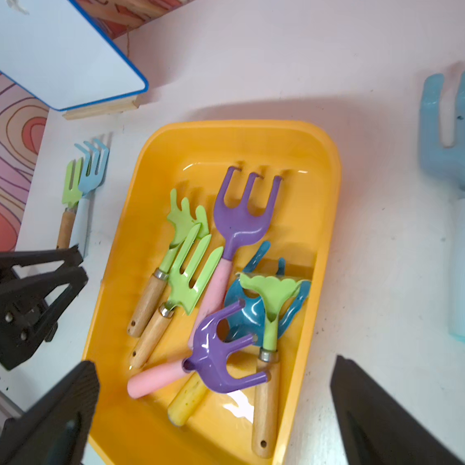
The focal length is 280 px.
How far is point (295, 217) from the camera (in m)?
0.309
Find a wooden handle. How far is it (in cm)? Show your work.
Position in the image: (156, 283)
Edges: (132, 336), (159, 278)
Span in pixels = √((159 - 132)² + (336 - 278)²) = 64 px
Physical span ≈ 8.2 cm
Depth = focal length × physical span / span in pixels = 280 × 8.2 / 64 = 35.9 cm
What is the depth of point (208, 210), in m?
0.372
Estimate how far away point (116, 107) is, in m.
0.461
